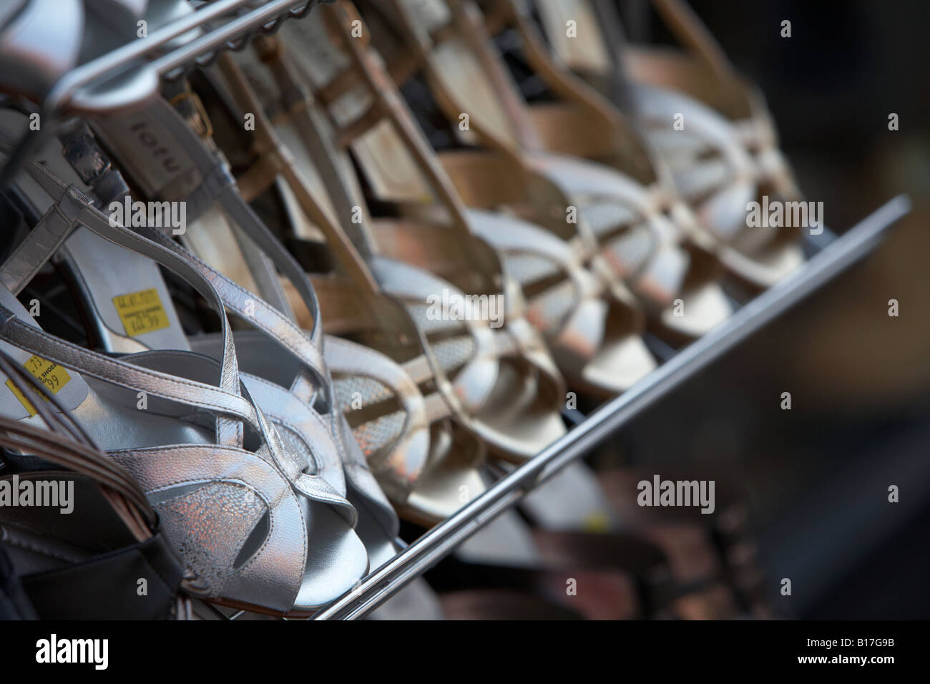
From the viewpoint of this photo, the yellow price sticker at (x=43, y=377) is 60.6 centimetres away.
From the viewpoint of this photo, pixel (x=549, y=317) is 76.9 centimetres away.
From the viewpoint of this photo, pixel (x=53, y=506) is 54.7 centimetres away.
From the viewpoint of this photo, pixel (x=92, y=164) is 57.6 centimetres away.
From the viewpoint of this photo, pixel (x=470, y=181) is 82.9 centimetres away.
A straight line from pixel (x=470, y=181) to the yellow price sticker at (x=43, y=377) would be 30.6 centimetres long.
